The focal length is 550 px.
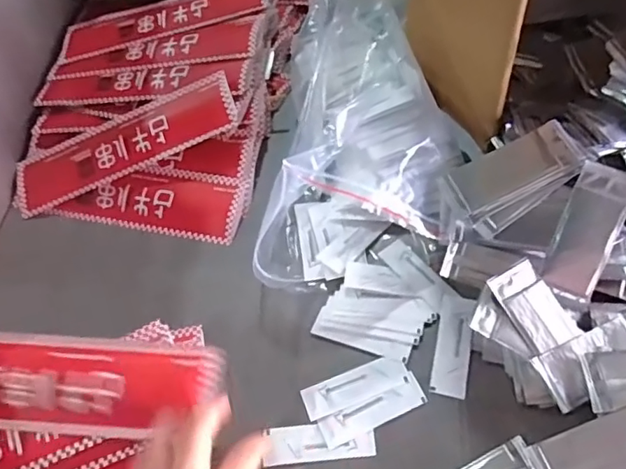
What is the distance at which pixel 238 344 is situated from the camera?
0.521m

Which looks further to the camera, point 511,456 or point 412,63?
point 412,63

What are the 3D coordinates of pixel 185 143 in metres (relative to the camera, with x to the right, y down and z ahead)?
(-0.140, -0.100, 0.604)

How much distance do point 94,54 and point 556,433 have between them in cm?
66.4

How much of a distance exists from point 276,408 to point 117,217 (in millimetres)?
291

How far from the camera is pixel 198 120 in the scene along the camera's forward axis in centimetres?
59.6

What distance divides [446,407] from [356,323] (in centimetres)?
10.6

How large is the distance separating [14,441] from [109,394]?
84 mm

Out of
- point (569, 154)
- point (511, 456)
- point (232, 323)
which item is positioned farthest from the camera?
point (232, 323)

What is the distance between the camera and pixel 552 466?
0.414 meters

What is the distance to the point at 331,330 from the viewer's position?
0.505 m

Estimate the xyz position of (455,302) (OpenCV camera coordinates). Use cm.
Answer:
(13.2, 6.4, 50.3)

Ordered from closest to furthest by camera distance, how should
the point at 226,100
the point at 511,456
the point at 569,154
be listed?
1. the point at 511,456
2. the point at 569,154
3. the point at 226,100

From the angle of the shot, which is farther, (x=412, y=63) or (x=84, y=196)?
(x=84, y=196)

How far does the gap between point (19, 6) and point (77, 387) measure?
49.5 centimetres

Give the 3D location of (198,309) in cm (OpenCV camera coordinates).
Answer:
(-11.3, 7.5, 54.4)

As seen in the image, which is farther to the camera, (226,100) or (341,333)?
(226,100)

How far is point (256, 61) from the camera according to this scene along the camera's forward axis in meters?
0.636

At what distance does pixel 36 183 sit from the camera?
647 mm

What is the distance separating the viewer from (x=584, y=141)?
1.662ft

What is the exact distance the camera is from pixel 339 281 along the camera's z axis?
0.528 m

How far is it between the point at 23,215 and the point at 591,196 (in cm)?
60.0

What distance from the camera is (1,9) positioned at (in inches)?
25.50
